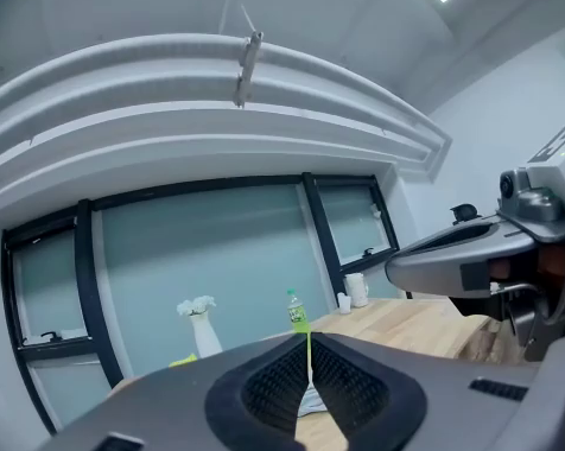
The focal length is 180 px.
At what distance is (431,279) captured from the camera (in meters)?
0.09

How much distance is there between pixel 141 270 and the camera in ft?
3.21

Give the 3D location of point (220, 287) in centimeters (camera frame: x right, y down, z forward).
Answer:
(-41.6, 40.3, 111.2)

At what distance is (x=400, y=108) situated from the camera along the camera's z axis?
1.11 metres

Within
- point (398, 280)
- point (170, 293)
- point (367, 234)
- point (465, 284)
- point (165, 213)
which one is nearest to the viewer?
point (465, 284)

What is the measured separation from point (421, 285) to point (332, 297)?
136.1 centimetres

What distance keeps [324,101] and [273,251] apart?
3.570ft

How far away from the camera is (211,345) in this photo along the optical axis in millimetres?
606

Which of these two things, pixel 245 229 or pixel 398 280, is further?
pixel 245 229

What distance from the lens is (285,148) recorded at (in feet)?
3.91

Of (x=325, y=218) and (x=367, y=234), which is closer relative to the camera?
(x=325, y=218)

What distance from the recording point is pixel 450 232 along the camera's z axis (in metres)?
0.12

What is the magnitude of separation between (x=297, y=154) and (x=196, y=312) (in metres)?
1.12

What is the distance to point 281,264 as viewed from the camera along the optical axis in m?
1.30

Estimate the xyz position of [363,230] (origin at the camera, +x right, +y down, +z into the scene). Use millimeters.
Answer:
(810, 46, 1666)

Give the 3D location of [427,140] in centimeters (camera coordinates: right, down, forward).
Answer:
(165.9, -104.2, 159.9)

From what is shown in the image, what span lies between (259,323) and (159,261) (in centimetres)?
77.2

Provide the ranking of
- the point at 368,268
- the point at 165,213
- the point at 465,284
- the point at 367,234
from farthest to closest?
the point at 367,234 > the point at 368,268 > the point at 165,213 > the point at 465,284

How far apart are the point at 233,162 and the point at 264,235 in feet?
1.82

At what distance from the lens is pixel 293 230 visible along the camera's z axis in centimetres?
141.5

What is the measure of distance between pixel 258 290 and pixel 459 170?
2.70 meters

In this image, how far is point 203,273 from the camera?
1104 mm

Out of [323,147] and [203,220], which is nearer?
[203,220]
